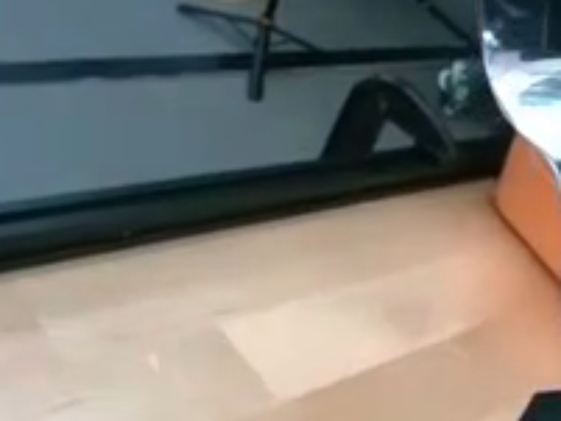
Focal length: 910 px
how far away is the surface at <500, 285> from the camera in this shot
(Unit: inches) 19.4 in.
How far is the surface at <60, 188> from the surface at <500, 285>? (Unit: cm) 143.2 cm.
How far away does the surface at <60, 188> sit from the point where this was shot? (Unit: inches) 71.9 in.
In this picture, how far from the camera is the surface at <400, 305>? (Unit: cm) 45.2 cm.
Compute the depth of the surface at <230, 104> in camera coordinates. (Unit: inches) 88.5 in.
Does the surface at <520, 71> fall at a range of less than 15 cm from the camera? Yes.
